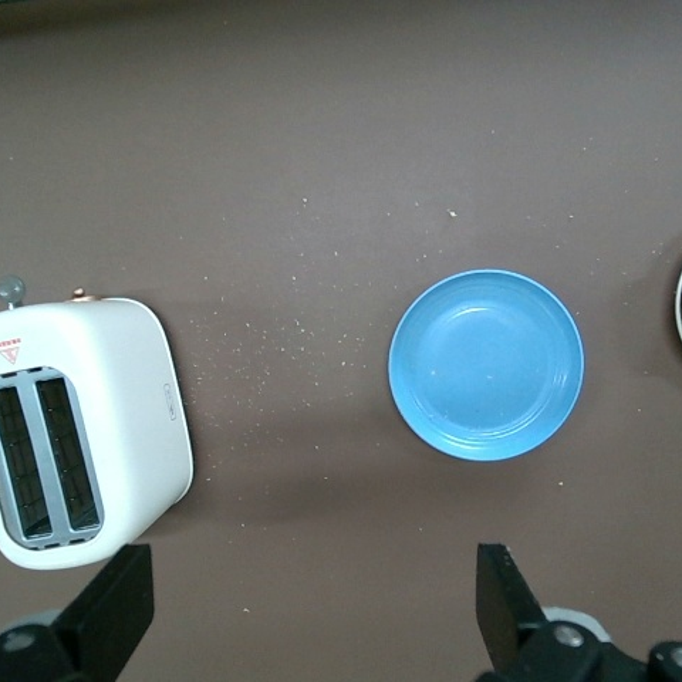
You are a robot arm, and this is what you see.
The Euclidean distance from the gripper fingertips to the toaster seen at x=67, y=387 is 352 mm.
The Euclidean distance from the gripper fingertips to the blue plate seen at x=486, y=348 is 445 mm.
